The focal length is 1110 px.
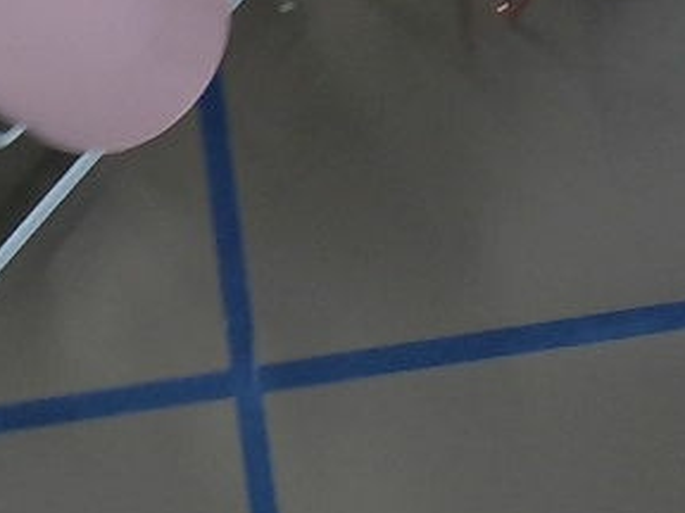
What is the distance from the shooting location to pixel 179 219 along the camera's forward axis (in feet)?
1.269

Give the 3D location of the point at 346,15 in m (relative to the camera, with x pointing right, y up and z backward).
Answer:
(0.001, 0.084, -0.396)

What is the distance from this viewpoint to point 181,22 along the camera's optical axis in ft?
0.961

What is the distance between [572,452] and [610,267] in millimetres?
66

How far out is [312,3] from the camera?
0.395m

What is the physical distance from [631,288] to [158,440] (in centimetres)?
17.3

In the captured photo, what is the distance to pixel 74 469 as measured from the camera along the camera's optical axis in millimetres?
377

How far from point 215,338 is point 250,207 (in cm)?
4.8

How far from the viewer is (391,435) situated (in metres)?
0.384

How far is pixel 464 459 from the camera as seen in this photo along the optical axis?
385mm

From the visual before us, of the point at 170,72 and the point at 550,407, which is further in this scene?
the point at 550,407

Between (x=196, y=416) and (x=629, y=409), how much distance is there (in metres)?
0.150

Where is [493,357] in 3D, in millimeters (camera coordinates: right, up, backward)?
(52, -35, -389)

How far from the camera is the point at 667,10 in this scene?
1.319 feet

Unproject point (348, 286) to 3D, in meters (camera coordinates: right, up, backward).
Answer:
(0.002, -0.010, -0.388)

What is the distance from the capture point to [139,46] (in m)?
0.279

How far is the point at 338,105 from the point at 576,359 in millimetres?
121

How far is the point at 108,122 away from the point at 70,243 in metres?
0.096

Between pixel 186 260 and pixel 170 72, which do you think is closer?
pixel 170 72

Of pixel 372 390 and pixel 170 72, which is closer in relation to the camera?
pixel 170 72

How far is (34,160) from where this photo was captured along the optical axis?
385 millimetres
